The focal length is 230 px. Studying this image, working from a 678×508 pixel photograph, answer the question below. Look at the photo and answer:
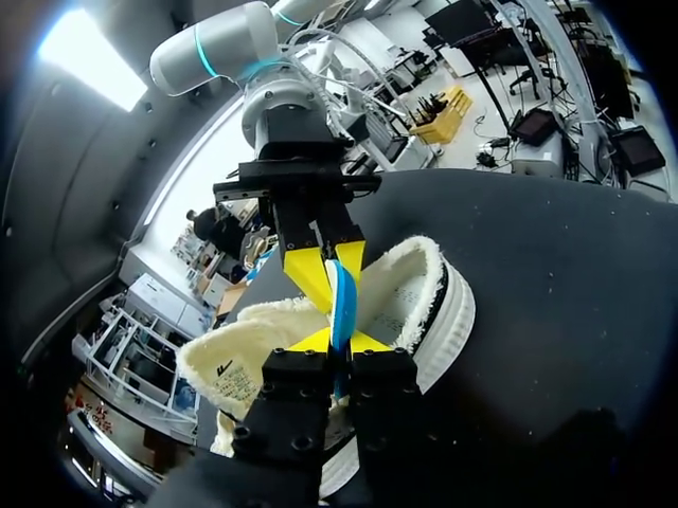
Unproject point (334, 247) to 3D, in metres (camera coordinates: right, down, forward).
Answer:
(-0.005, -0.001, 0.145)

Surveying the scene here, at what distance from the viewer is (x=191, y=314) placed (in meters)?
3.413

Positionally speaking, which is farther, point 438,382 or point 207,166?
point 207,166

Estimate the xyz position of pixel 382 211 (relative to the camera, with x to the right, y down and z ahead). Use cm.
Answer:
(5.6, -5.0, 29.3)

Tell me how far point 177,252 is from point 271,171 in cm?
515.5

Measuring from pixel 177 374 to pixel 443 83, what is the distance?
6507mm

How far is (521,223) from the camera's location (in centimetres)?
12.7

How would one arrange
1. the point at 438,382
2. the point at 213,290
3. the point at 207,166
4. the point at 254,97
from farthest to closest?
the point at 207,166 → the point at 213,290 → the point at 254,97 → the point at 438,382

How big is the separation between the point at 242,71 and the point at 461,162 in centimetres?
170.8

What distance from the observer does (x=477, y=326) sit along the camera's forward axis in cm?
11.7

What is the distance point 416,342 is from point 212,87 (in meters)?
4.712

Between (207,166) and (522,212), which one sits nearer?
(522,212)

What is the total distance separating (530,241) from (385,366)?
0.434ft

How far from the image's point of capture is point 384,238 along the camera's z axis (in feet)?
0.833

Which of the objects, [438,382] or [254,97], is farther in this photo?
[254,97]

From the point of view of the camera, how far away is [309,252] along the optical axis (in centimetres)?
13.1

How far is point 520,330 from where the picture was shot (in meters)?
0.092

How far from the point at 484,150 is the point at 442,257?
5.730 feet

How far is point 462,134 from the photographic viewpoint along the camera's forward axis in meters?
1.667

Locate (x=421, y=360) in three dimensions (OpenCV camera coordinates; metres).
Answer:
(0.043, 0.060, 0.104)

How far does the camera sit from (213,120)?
3.336 metres

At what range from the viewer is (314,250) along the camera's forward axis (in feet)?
0.435

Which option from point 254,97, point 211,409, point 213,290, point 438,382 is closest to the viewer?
point 438,382
